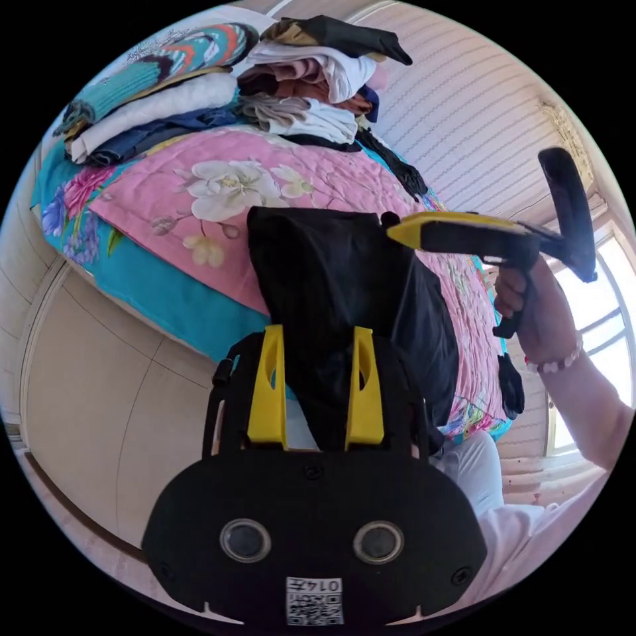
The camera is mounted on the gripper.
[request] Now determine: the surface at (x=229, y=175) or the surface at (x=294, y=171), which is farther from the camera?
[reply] the surface at (x=294, y=171)
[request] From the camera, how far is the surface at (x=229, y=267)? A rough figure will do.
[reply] 16 cm
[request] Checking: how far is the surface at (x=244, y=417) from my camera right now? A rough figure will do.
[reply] 6 cm
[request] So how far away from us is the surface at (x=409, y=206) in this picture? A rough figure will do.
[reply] 54 cm
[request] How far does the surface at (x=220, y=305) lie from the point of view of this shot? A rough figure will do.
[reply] 17 cm
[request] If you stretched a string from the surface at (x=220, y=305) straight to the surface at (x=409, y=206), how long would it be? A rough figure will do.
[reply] 69 cm
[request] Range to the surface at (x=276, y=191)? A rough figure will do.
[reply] 20 cm
